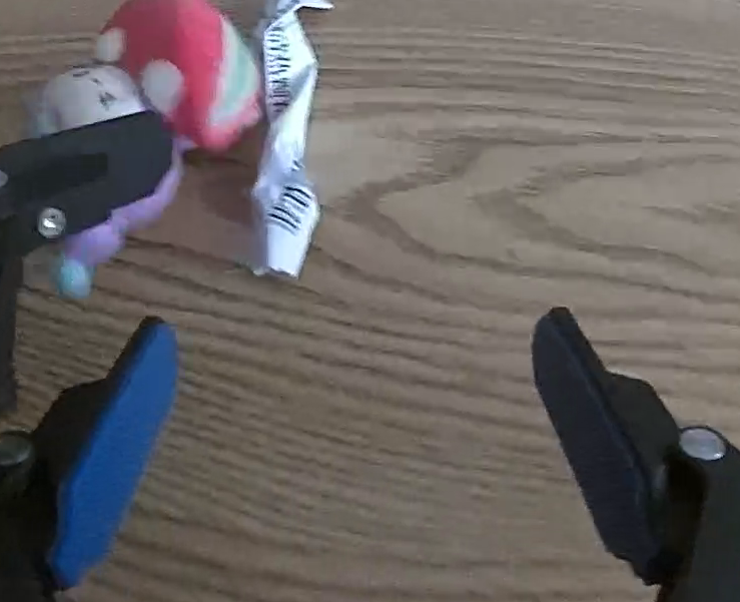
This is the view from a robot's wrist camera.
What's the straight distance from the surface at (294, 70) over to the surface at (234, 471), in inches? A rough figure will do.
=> It's about 4 inches.
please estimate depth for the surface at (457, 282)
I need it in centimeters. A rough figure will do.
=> Looks like 15 centimeters.
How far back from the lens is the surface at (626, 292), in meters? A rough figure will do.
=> 0.14 meters, roughly.
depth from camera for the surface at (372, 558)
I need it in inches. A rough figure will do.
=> Approximately 5 inches.
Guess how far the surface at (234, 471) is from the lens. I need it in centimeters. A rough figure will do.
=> 13 centimeters.
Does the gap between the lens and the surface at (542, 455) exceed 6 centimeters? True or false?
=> true
